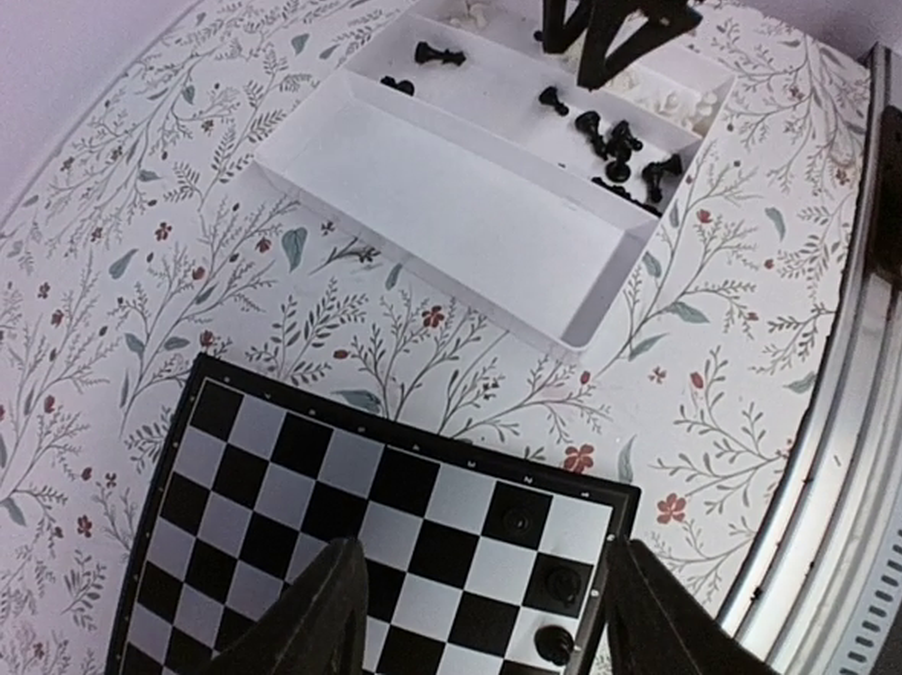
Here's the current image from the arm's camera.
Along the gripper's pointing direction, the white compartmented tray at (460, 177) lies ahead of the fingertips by 12 inches.
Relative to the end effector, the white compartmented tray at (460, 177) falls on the left.
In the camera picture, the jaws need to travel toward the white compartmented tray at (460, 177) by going up.
